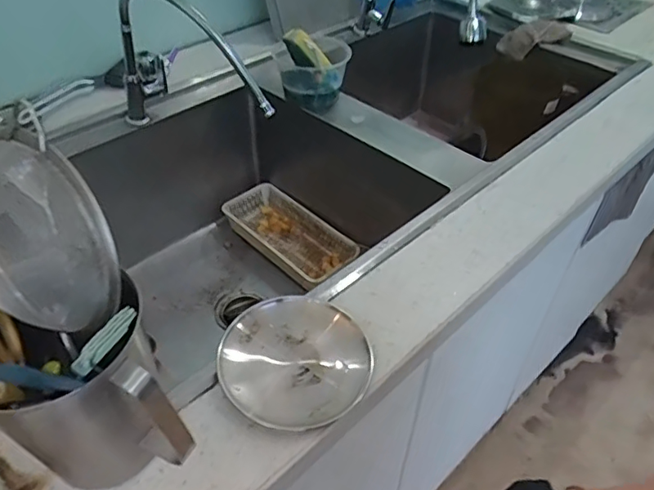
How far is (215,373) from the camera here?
0.577m

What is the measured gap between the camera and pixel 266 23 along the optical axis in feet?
3.696

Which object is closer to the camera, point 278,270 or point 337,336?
point 337,336

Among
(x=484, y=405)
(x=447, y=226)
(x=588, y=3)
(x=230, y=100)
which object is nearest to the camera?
(x=447, y=226)

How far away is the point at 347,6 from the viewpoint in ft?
3.925

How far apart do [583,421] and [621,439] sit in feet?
0.313

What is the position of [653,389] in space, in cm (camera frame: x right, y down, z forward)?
(76.3, 33.7, 128.6)

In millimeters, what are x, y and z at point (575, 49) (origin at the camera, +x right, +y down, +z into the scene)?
(484, -382, 1075)

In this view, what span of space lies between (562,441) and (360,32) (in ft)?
3.496

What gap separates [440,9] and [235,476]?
1.188 meters

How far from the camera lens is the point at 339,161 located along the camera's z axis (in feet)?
3.299

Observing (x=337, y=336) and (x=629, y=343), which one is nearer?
(x=337, y=336)

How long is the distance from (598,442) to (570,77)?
850 mm

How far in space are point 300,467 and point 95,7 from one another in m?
1.038

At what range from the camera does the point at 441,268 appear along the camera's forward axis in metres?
0.692

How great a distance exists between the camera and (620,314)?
1.517 metres

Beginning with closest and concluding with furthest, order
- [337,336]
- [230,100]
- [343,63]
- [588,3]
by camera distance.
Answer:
[337,336] → [343,63] → [230,100] → [588,3]

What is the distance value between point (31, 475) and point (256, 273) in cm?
61.0

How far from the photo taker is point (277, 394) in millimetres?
558

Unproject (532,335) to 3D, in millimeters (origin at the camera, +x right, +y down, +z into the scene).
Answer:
(457, 201, 1225)

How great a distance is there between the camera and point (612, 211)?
1.008 metres

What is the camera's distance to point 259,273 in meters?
1.082
